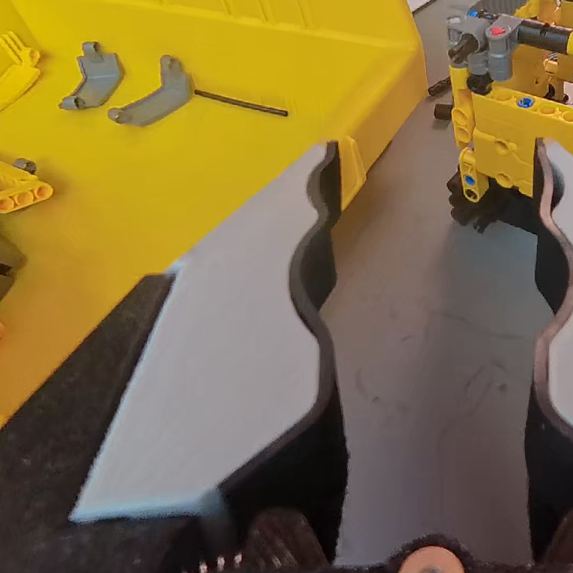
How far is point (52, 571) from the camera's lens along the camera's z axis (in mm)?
69

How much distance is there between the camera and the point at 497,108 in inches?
6.98

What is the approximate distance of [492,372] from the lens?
200 millimetres

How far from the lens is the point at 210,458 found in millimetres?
74
